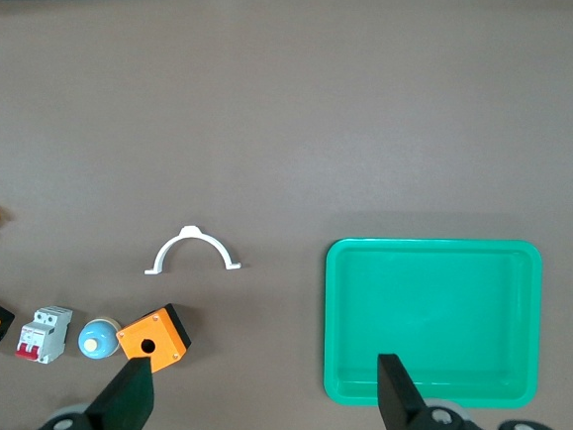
I'd like the distance from the camera to the green tray at pixel (432, 320). Tell me briefly.
Approximately 610 mm.
Determine whether the spot at (357, 394) is positioned at a distance of less than 1000 mm from the camera. (Y/N)
Y
Check whether the distance from the camera to the spot at (306, 211) is below 840 mm. (Y/N)
Y
How far into the scene is the spot at (535, 74), counting from the camera? Answer in a sentence.
It's 597 mm away.
So how far away from us is the spot at (525, 170) in this picture? Answer in a sentence.
The depth is 601 mm.
How far is the spot at (306, 211) to the green tray at pixel (432, 320)? Answer in a sentence.
They're about 270 mm apart.
depth of the spot at (239, 154)
Answer in a sentence.
The camera is 613 mm from the spot at (239, 154).
